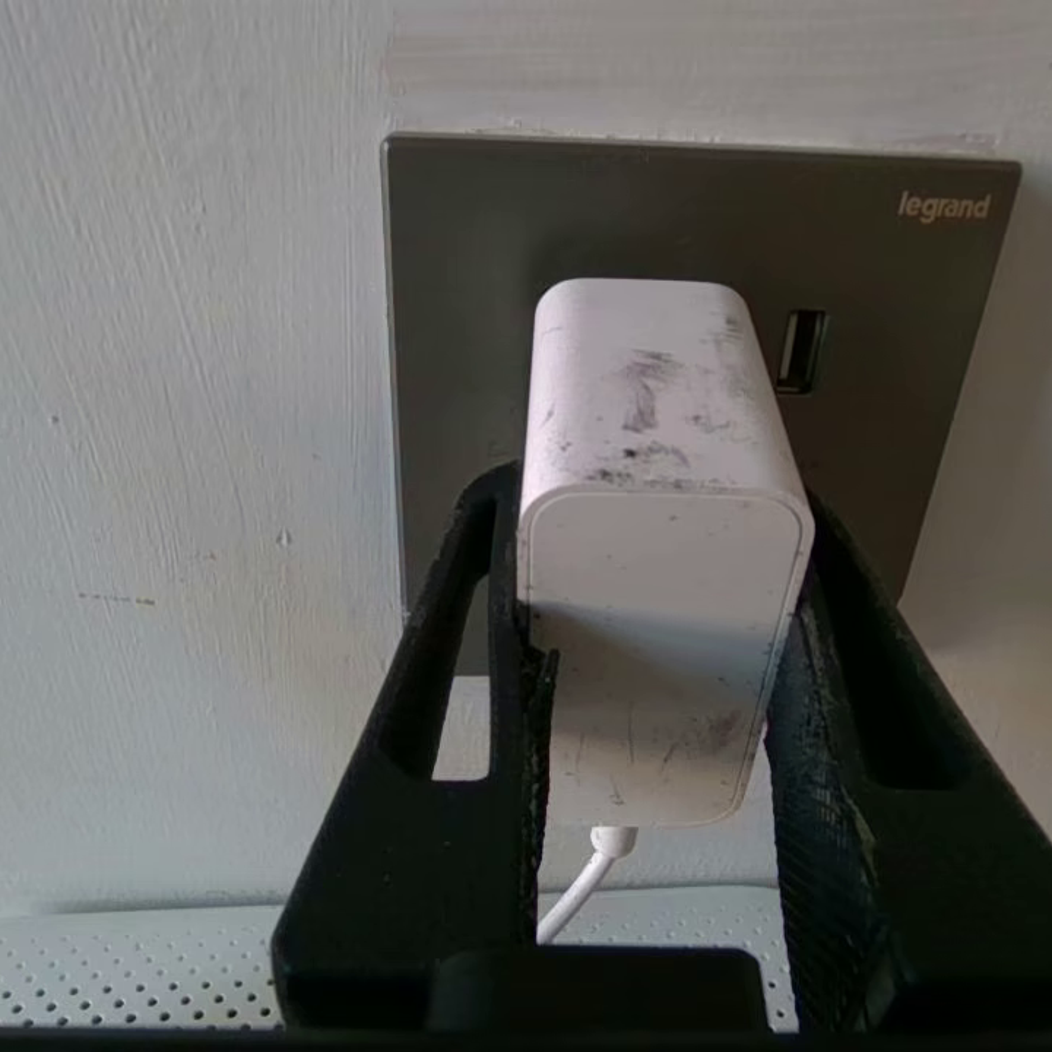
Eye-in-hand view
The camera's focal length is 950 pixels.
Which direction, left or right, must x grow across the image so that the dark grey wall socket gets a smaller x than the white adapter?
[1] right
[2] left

[2] left

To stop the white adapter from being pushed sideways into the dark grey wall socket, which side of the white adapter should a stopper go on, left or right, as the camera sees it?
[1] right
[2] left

[1] right

